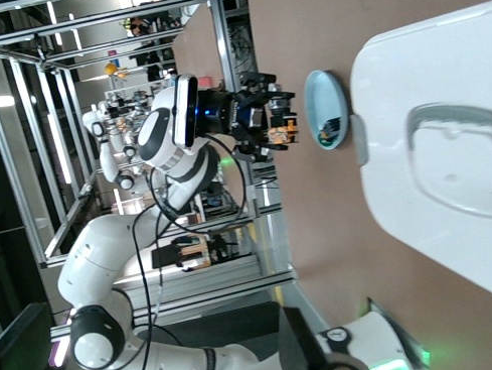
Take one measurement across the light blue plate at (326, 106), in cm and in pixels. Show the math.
True span: about 17.7 cm
Opposite edges: (319, 71), (332, 148)
Span in the image = sqrt((332 - 319)^2 + (148 - 71)^2) = 78 px
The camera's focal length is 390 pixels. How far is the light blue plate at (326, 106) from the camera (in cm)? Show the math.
Depth = focal length * true span / span in the image = 390 * 17.7 / 78 = 88.5 cm
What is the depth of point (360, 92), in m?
0.454
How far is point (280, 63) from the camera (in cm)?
114.9
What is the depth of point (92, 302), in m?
0.700
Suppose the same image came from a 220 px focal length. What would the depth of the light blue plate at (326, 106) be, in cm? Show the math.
Depth = focal length * true span / span in the image = 220 * 17.7 / 78 = 49.9 cm
